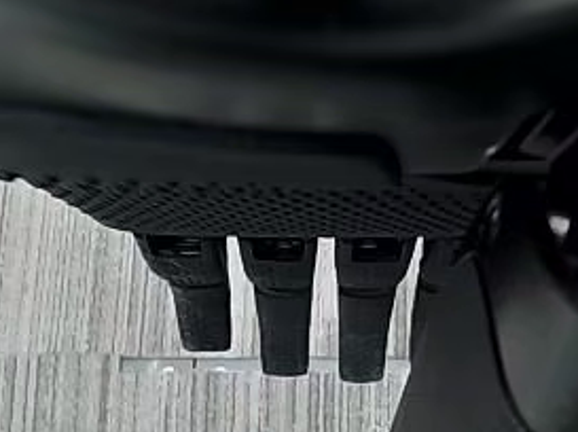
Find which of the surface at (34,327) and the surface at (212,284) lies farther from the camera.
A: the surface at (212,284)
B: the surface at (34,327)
B: the surface at (34,327)
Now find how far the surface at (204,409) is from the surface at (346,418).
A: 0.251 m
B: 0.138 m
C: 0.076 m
B: 0.138 m
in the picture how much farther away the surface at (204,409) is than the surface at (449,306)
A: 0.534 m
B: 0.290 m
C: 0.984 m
A: 0.534 m
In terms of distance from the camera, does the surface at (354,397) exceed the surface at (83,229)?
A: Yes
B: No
B: No
